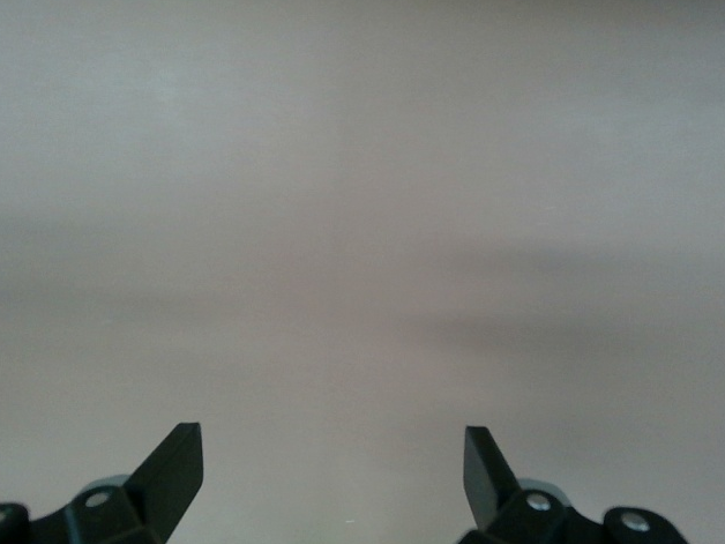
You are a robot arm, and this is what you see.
Give me the range from the camera to pixel (359,218). Reply in plain English.
=> That's 51.6cm.
camera to pixel (53,62) distance pls
Reply in plain English.
=> Maybe 48.8cm.
Estimate depth: pixel (685,476). Reply in plain English.
=> The camera is 58.0cm from pixel (685,476).
Depth of pixel (440,58) from the viewer? Reply in plain English.
=> Estimated at 47.4cm.
How far away from the viewer does pixel (111,404) sit? Reply in plain English.
=> Around 58.2cm.
